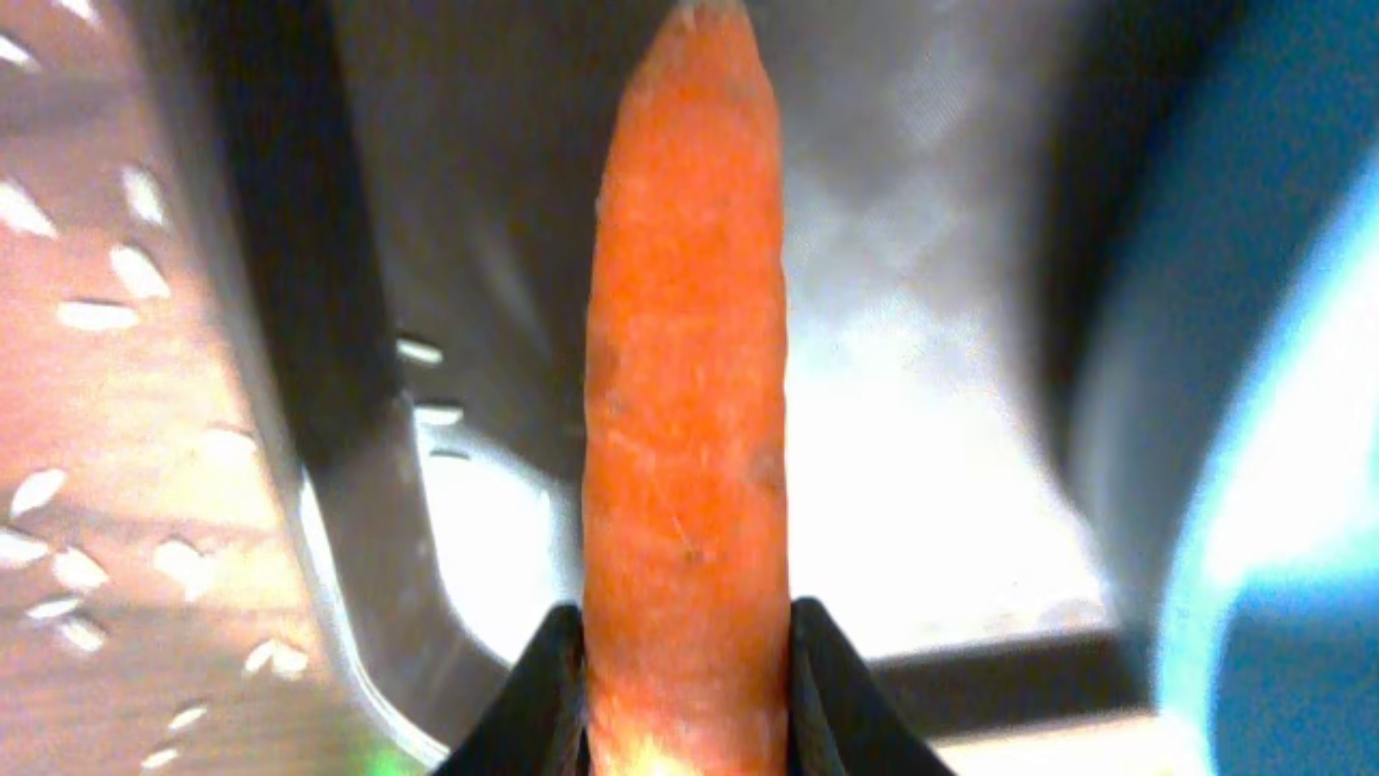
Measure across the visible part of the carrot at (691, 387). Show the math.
Real size: about 2.2 cm
Endpoints: (587, 387), (781, 387)
Size in pixels = 781 - 587 = 194 px
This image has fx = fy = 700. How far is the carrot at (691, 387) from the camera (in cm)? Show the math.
Depth = focal length * real size / size in pixels = 700 * 2.2 / 194 = 7.9 cm
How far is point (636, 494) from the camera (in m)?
0.075
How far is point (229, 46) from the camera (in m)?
0.079
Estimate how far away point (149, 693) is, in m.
0.122
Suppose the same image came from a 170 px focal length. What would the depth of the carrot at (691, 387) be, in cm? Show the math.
Depth = focal length * real size / size in pixels = 170 * 2.2 / 194 = 1.9 cm
